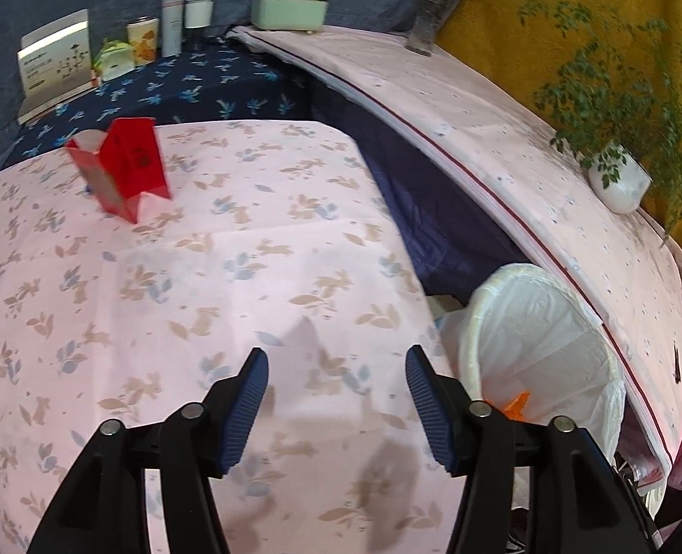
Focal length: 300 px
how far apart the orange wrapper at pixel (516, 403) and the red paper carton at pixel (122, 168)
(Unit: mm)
523 mm
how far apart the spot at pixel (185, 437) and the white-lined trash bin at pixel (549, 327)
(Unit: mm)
409 mm
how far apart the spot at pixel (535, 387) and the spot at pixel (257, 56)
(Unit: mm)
950 mm
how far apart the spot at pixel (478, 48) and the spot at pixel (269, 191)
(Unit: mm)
1022 mm
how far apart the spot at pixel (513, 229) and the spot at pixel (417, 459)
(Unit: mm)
288 mm
